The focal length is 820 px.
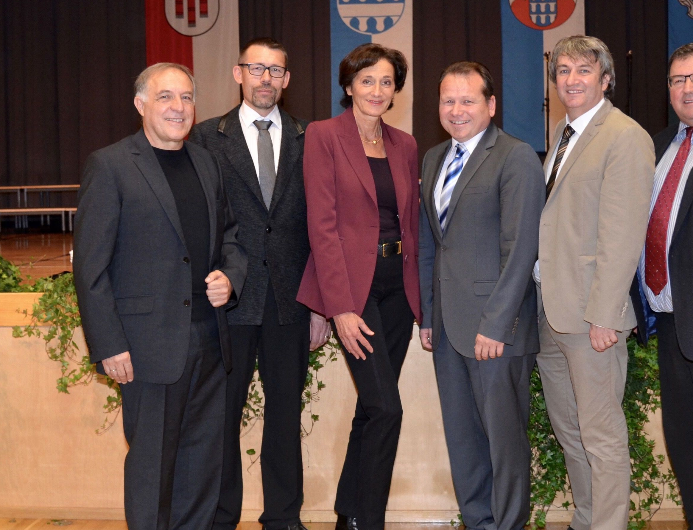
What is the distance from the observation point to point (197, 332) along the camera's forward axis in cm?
263

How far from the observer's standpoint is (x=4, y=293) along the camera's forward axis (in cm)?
340

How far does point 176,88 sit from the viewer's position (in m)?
2.57

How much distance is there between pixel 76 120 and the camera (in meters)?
11.2

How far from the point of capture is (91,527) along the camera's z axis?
3.29m

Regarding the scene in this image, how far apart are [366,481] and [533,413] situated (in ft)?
2.47

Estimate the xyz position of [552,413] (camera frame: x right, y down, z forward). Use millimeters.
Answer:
(713, 513, 2843)

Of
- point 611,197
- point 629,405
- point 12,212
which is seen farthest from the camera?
point 12,212

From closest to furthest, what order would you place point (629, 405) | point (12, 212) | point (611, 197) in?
point (611, 197) < point (629, 405) < point (12, 212)

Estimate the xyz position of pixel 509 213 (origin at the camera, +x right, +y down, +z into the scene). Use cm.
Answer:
(52, -16, 260)

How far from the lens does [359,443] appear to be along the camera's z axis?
9.62ft

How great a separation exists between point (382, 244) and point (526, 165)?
54 cm

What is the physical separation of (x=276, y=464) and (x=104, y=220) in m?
1.12

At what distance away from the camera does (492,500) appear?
9.09 feet

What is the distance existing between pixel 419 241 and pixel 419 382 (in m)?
0.68

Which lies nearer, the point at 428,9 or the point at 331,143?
the point at 331,143

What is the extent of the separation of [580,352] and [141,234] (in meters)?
1.43

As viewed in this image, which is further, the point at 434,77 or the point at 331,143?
the point at 434,77

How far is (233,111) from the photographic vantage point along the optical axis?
2.98 meters

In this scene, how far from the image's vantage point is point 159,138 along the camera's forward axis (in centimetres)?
262

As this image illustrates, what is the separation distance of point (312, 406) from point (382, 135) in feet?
3.77

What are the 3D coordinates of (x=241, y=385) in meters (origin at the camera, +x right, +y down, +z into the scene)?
(-0.37, 0.43, 2.93)
